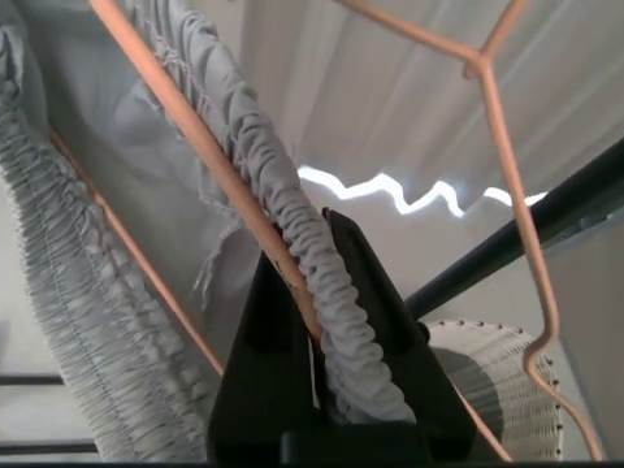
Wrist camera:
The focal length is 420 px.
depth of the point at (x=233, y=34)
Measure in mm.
846
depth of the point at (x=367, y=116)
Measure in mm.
1112
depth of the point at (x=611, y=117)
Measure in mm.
1158
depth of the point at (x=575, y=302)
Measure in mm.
1327
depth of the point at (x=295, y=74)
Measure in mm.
944
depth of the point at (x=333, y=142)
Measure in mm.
1202
